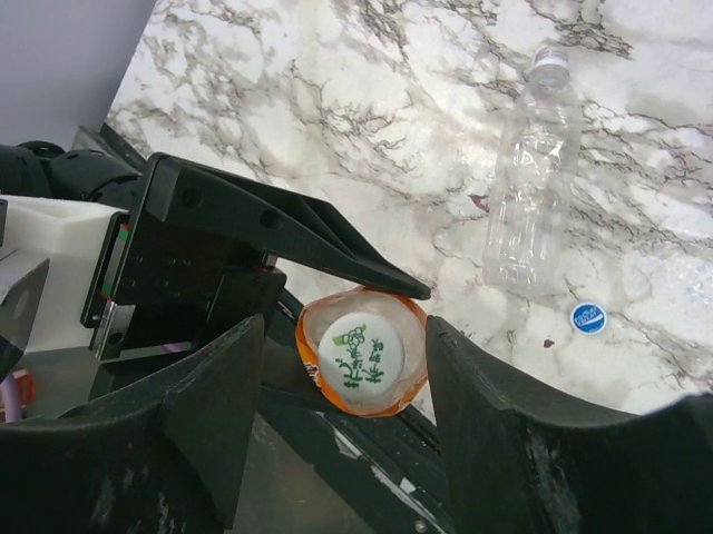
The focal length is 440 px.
Operator: Tell me how far into the scene the spot at pixel [449, 272] sits, measured from the camera. Report lengths in inches. Use a full sentence.
Robot: The spot at pixel [449, 272] is at a depth of 17.4 inches.
Operator: Is the spot at pixel [485, 184] nearer the camera than the spot at pixel [318, 195], or is it the reverse? Use a full sentence.
Robot: Of the spot at pixel [485, 184] and the spot at pixel [318, 195], the one in front from the camera's view is the spot at pixel [485, 184].
Operator: In this image, is the spot at pixel [402, 152] over 10 inches away from the camera? Reply YES or NO.
Robot: YES.
Operator: Is the camera closer to the spot at pixel [591, 241] than to the spot at pixel [192, 395]? Reply YES or NO.
Robot: NO.
Operator: How far from the camera would you say the spot at pixel [411, 146] is? Report lengths in inches. Use a full sentence.
Robot: The distance from the camera to the spot at pixel [411, 146] is 17.8 inches.
